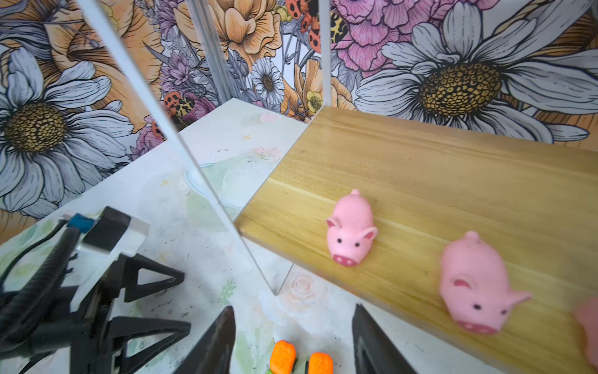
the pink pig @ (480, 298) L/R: Right.
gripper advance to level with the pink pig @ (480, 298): 1.0 cm.
